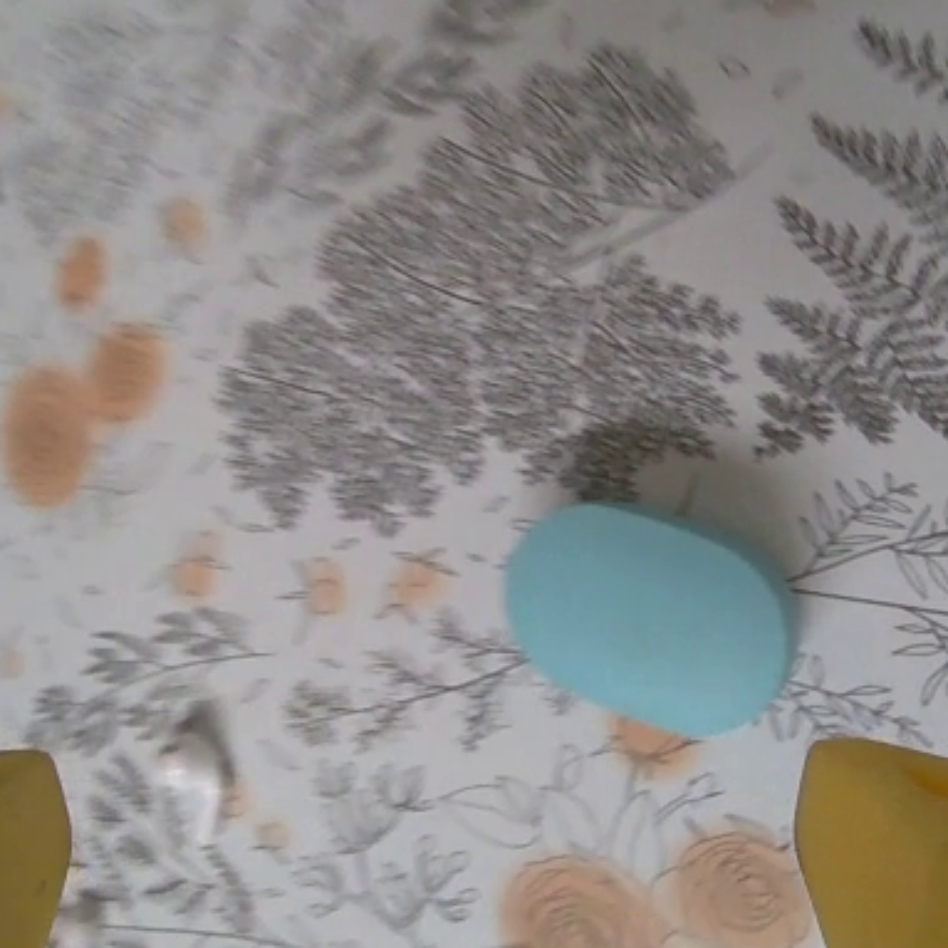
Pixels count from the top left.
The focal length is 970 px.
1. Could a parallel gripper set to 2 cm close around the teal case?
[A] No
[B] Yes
A
